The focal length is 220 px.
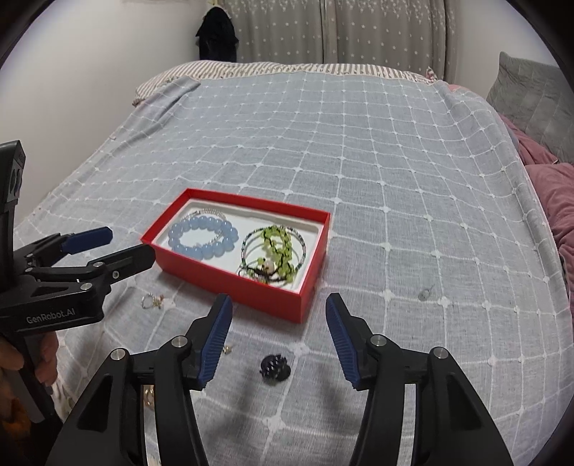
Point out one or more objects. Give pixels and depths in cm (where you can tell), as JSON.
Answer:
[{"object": "blue bead bracelet", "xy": [203, 235]}, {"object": "red box", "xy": [230, 283], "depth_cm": 19.3}, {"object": "black clip", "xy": [274, 366], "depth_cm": 16.5}, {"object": "grey checked blanket", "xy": [377, 161], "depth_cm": 41.5}, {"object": "green bead bracelet", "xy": [276, 247]}]

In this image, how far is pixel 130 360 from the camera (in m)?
0.063

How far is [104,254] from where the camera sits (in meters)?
0.281

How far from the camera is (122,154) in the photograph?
587mm

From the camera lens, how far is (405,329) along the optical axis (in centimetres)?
18.6

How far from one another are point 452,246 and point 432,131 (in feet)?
1.554

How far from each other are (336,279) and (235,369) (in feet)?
0.466

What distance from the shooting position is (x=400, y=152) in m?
0.451

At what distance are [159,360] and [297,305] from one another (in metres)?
0.126

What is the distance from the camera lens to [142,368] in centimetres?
6.2

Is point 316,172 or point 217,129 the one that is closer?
point 316,172

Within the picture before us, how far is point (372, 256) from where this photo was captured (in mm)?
254

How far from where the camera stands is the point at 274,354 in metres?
0.185

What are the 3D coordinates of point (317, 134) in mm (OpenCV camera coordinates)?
(95, -277, 516)

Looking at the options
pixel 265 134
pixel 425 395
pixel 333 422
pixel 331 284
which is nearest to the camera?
pixel 425 395

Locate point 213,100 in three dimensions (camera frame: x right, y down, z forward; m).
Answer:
(-0.281, -0.601, 0.763)

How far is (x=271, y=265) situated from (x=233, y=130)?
51.7 cm

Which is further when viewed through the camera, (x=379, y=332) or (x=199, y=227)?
(x=199, y=227)
